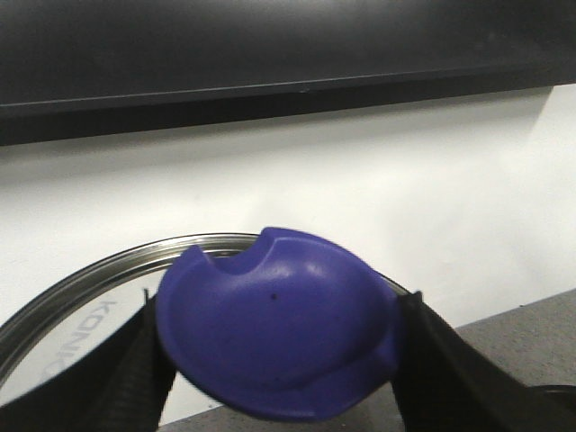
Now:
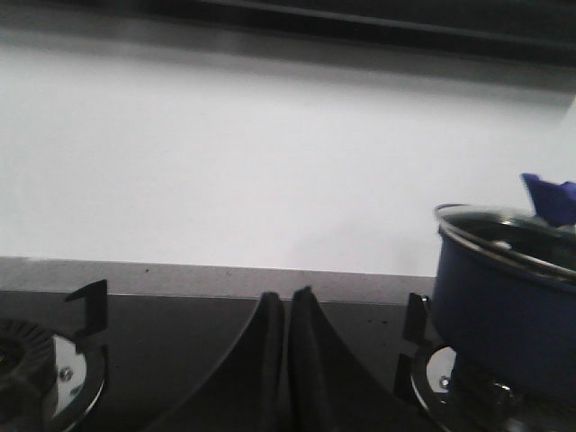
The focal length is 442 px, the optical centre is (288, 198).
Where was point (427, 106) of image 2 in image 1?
[369, 159]
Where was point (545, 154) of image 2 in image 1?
[511, 179]
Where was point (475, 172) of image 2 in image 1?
[435, 222]
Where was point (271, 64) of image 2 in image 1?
[126, 157]
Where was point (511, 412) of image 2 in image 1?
out of view
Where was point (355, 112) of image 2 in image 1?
[273, 193]
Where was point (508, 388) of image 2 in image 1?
out of view
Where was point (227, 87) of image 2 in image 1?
[57, 211]
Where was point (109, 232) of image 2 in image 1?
out of view
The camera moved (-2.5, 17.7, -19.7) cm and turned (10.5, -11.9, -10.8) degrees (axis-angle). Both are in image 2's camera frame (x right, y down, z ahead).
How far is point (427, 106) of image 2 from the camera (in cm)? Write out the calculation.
In image 1: (369, 159)
Lens distortion: small
With the camera's turn undone = (369, 159) rotated by (-10.5, 11.9, 10.8) degrees = (468, 266)
Shift in y = 266 - 106 = 160 px
Pixels from centre = 266 - 198 = 68 px
Depth = (focal length * move down - pixels from centre * move ahead) / shift = (442 * 17.7 - 68 * (-19.7)) / 160 = (7823.4 - (-1339.6)) / 160 = 9163 / 160 = 57.3 cm
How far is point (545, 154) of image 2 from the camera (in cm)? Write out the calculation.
In image 1: (511, 179)
Lens distortion: small
With the camera's turn undone = (511, 179) rotated by (-10.5, 11.9, 10.8) degrees = (639, 323)
Shift in y = 323 - 154 = 169 px
Pixels from centre = 323 - 198 = 125 px
Depth = (focal length * move down - pixels from centre * move ahead) / shift = (442 * 17.7 - 125 * (-19.7)) / 169 = (7823.4 - (-2462.5)) / 169 = 10285.9 / 169 = 60.9 cm
